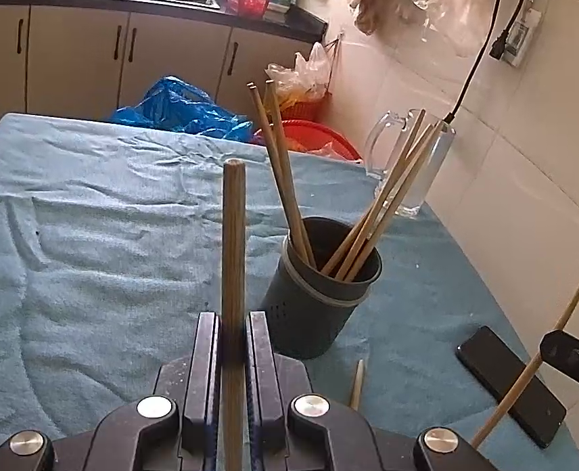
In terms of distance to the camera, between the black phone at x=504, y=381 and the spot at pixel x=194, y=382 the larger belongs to the black phone at x=504, y=381.
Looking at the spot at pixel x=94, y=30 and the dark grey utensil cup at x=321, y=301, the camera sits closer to the dark grey utensil cup at x=321, y=301.
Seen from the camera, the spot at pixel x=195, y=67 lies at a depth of 55.1 in.
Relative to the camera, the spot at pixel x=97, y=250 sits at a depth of 14.8 in.
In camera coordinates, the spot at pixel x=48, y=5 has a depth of 42.9 in.
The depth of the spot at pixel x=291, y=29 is 55.4 in.
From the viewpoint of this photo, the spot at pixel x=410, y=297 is 19.0 in away.
